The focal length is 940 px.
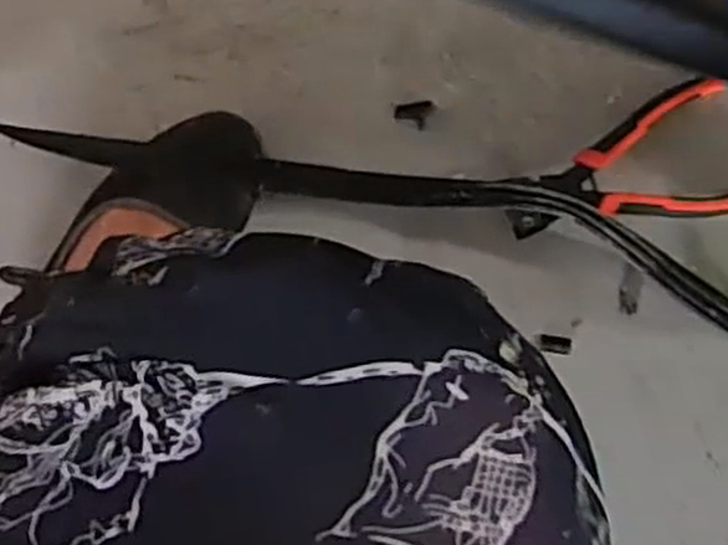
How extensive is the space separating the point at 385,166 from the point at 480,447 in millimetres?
449

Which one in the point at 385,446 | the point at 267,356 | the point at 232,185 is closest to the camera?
the point at 385,446

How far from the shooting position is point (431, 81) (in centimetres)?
64.0

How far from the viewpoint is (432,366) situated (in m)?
0.217

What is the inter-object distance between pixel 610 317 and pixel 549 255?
0.058 metres

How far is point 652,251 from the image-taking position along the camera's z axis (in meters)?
0.622

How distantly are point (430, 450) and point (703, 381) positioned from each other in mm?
477

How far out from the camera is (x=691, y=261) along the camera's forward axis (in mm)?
627

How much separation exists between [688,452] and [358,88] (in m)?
0.329

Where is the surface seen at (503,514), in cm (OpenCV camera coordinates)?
(3.0, 5.1, 20.5)

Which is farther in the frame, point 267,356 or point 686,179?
point 686,179

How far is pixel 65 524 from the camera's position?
23.0 cm

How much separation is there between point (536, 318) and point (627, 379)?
7.4 cm

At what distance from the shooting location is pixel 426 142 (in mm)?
638

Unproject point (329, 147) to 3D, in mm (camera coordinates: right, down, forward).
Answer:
(-23, -88, 647)

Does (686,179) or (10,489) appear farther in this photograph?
(686,179)

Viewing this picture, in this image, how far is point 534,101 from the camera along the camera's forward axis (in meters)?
0.642

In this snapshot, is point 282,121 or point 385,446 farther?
point 282,121

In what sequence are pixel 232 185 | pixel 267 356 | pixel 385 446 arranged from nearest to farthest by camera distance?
pixel 385 446 < pixel 267 356 < pixel 232 185

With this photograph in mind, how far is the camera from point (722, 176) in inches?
24.94

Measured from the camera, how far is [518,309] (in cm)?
63.9

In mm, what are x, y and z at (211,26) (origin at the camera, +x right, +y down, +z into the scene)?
(-106, -173, 643)

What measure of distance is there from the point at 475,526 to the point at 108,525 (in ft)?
0.278
